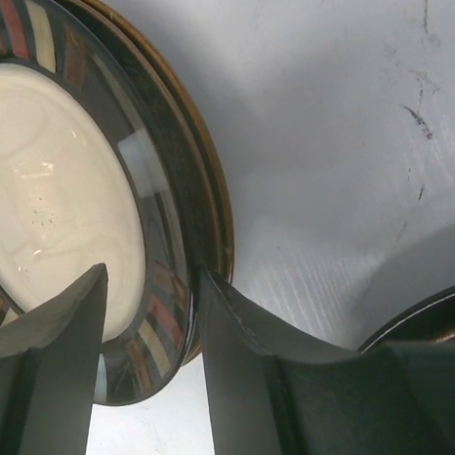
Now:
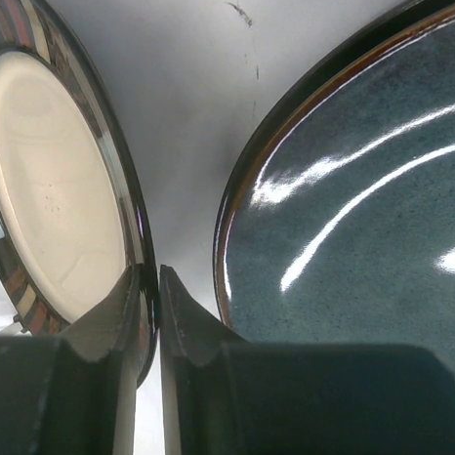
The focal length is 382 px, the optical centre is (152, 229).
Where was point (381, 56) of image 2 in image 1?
out of view
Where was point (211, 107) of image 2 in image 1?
[341, 213]
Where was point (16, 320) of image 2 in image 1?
hidden
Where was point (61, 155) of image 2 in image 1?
[132, 228]
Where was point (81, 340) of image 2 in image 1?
on the gripper
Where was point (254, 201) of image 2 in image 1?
hidden
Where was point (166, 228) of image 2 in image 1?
hidden
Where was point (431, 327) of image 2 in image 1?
out of view
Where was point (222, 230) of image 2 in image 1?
hidden
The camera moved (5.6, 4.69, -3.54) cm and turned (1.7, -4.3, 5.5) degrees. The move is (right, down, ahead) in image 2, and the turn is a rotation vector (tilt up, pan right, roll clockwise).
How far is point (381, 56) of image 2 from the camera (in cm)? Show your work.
Same point in image 1: out of view, so can't triangulate
Depth by eye ≈ 10.3 cm
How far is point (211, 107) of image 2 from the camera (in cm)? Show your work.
Same point in image 1: (341, 213)
Lens distortion: small
Corrected for the turn = (341, 213) rotated by (-1.7, 4.3, -5.5) degrees = (376, 204)
Shift in x = 376 − 211 = 165 px
Pixels from centre = 376 − 152 = 224 px
Depth = (focal length × move right − pixels from centre × move ahead) ÷ shift = (382 × 5.6 − 224 × (-3.54)) ÷ 165 = (2139.2 − (-792.96)) ÷ 165 = 2932.16 ÷ 165 = 17.8 cm
